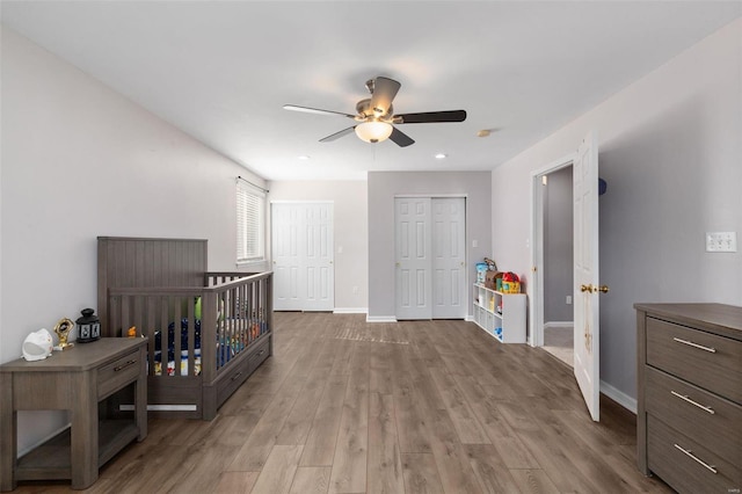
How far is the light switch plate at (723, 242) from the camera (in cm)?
181.2
